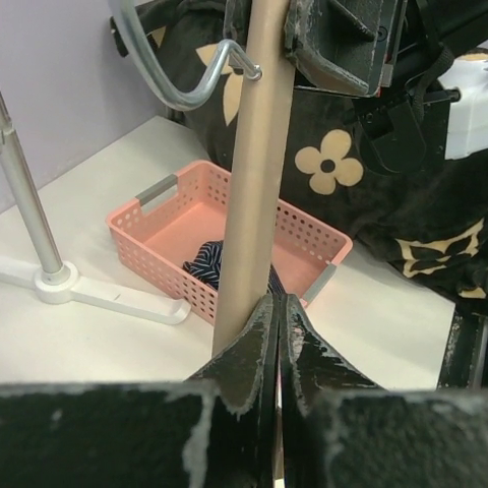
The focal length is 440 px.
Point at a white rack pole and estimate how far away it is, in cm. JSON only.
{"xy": [267, 96], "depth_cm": 12.8}
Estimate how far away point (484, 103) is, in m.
0.31
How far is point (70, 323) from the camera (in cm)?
56.9
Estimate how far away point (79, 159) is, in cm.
79.8
